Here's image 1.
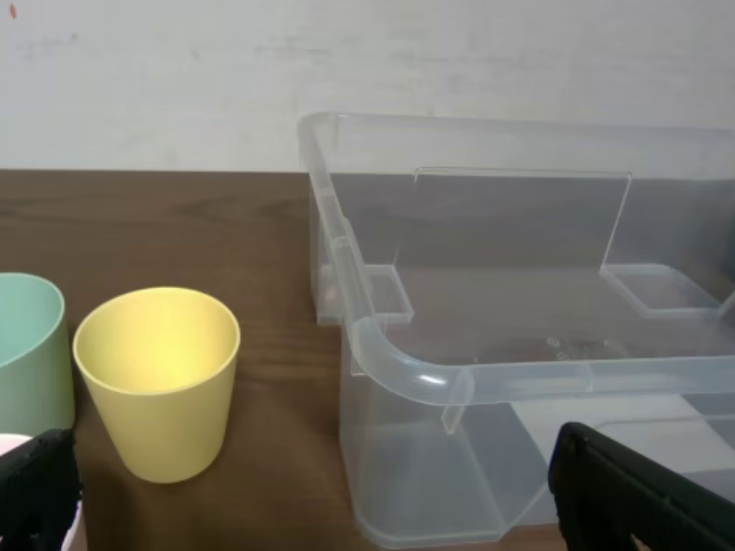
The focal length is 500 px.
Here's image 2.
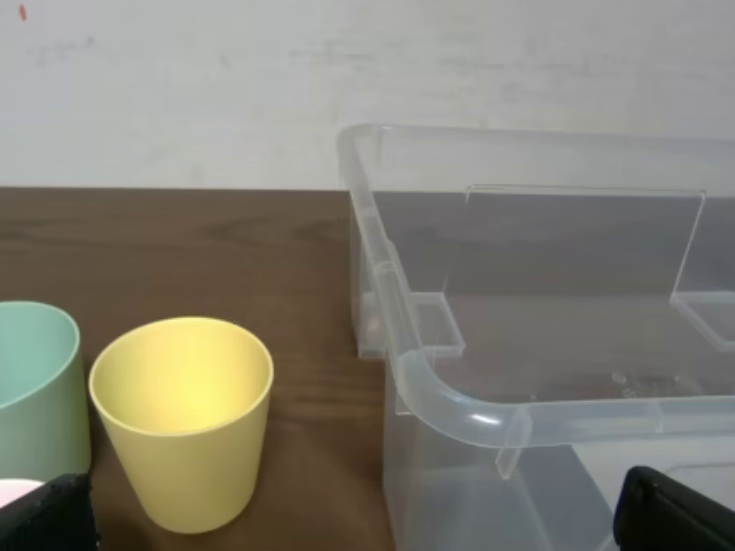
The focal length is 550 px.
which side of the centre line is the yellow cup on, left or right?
left
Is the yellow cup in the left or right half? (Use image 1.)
left
